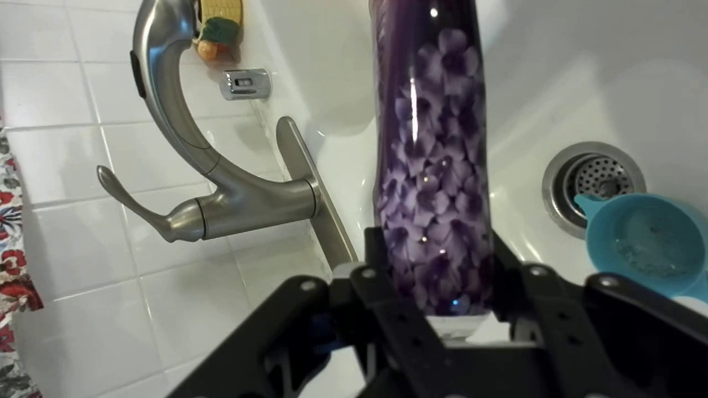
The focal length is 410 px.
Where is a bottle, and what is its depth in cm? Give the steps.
Location: (433, 166)
Edges: (377, 160), (485, 154)
Apparent size = √((485 − 377)² + (160 − 154)²) = 108 px
Real size ≈ 3.7 cm
Distance = focal length × real size ÷ apparent size = 410 × 3.7 ÷ 108 = 14.0 cm
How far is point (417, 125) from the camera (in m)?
0.136
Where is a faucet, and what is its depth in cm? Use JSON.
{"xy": [254, 207], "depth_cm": 47.9}
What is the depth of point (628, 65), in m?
0.381
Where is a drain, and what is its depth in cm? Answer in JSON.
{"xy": [591, 179], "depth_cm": 42.8}
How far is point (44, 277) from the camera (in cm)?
42.8
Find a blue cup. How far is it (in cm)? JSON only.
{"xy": [644, 241], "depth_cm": 38.1}
